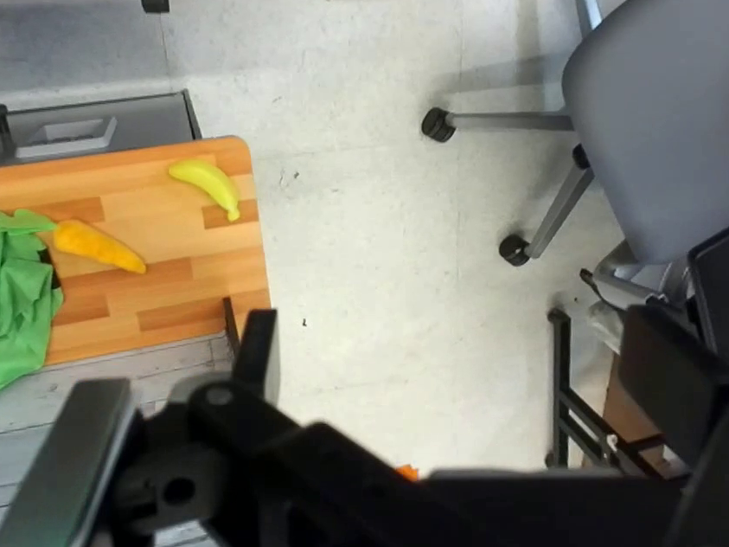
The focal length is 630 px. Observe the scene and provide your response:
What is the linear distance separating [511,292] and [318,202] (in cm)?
54.4

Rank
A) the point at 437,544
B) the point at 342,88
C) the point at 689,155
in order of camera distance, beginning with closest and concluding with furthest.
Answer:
the point at 437,544 < the point at 689,155 < the point at 342,88

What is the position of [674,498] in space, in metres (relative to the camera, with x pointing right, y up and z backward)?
(0.043, -0.032, -0.091)

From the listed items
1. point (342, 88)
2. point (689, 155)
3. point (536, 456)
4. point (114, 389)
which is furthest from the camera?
point (536, 456)

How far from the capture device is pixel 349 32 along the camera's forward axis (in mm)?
1241

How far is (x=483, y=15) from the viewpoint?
130.5 cm

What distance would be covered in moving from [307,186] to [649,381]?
1.215 m

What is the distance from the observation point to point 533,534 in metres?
0.085

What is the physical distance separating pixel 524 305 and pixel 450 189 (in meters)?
0.380

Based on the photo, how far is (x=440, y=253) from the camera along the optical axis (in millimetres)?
1476

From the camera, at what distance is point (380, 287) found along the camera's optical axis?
147.0cm

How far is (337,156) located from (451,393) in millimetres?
701

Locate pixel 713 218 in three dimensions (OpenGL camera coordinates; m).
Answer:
(0.581, 0.092, -1.073)

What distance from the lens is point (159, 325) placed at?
2.487 feet

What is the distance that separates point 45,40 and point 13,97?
0.119 metres

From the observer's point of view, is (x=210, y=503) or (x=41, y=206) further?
(x=41, y=206)

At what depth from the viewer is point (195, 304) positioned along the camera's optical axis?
759 mm

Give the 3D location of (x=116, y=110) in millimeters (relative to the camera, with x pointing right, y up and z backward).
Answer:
(-426, 280, -1071)

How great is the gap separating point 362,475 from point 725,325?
3.610ft

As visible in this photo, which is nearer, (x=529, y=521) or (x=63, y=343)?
(x=529, y=521)

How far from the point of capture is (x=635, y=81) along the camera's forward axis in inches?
37.22

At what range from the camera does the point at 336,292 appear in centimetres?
144.5

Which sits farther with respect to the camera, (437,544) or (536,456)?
(536,456)
